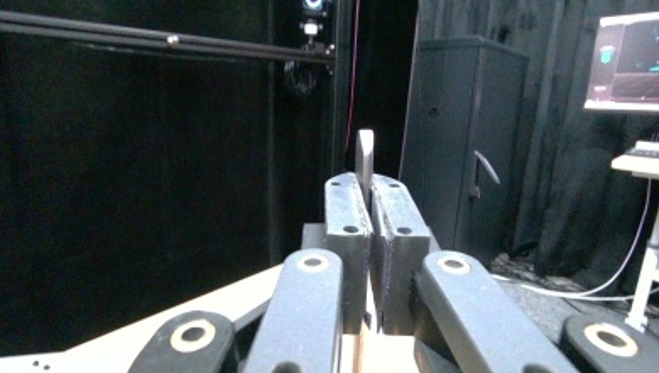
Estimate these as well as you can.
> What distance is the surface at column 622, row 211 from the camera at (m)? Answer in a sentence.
The z-distance from the camera to the surface at column 622, row 211 is 1.59 m.
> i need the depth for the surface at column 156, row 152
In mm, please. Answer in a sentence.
The range from the camera to the surface at column 156, row 152 is 1134 mm.
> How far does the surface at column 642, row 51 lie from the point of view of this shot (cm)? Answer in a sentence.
Looking through the camera, the surface at column 642, row 51 is about 132 cm away.
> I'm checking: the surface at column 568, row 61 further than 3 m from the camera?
No.
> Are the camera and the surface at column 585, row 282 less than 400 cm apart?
Yes.
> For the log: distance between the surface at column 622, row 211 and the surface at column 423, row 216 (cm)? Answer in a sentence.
From the surface at column 622, row 211 to the surface at column 423, row 216 it is 87 cm.
